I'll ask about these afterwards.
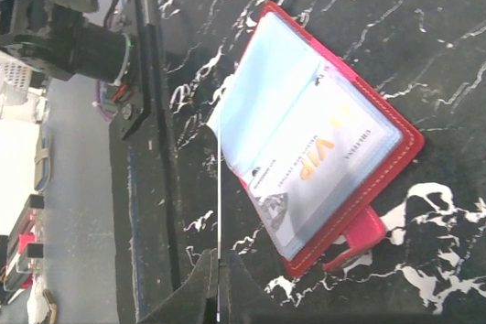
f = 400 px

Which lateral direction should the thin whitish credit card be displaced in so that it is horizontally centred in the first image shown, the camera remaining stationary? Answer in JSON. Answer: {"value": "left"}
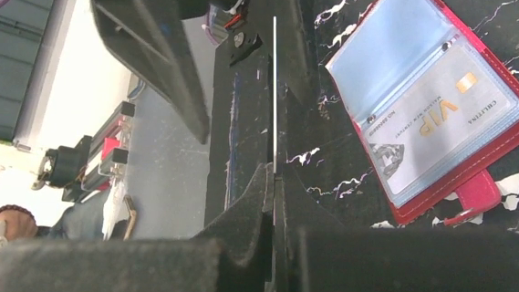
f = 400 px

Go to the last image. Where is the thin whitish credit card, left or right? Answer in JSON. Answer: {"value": "right"}
